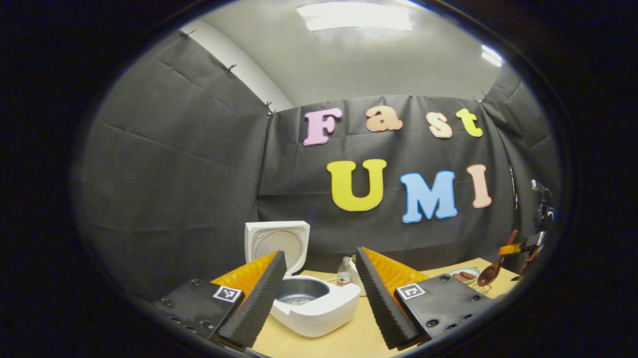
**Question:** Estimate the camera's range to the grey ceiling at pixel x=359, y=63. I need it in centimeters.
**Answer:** 177.0 cm.

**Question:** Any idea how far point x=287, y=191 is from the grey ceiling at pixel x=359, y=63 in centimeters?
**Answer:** 236.2 cm.

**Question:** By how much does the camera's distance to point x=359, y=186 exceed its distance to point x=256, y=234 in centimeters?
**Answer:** 45.2 cm.

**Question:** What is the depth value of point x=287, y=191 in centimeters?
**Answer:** 102.1 cm.

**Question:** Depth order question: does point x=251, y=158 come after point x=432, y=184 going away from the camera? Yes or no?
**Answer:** Yes.

